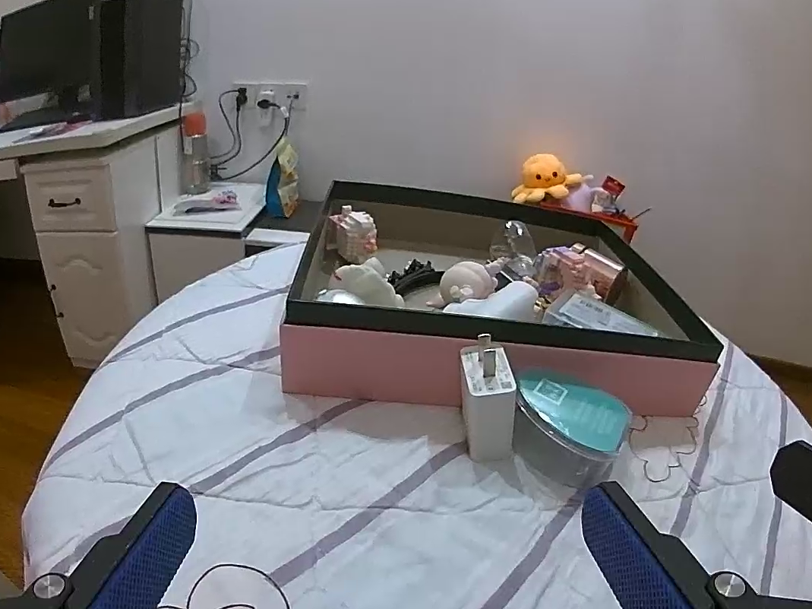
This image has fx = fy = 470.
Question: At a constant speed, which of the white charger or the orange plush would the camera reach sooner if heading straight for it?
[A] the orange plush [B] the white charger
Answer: [B]

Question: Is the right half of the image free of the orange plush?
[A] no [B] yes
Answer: [A]

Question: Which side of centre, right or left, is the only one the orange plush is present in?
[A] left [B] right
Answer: [B]

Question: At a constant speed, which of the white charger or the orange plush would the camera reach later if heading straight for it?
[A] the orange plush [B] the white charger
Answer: [A]

